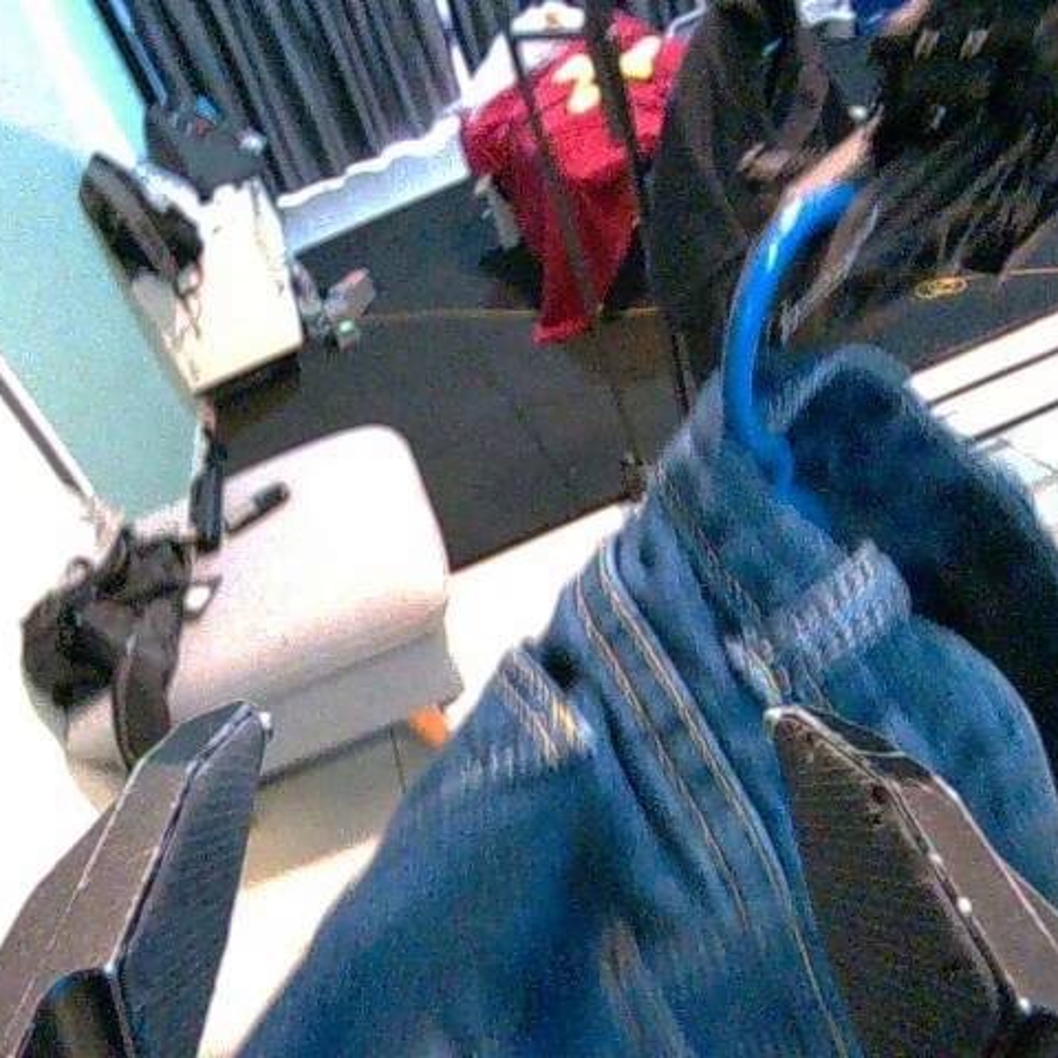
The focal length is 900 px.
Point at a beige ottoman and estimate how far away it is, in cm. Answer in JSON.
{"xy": [322, 633], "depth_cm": 112.8}
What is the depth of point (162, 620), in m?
1.167
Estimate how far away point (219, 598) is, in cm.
123.7
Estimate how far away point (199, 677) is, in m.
1.132
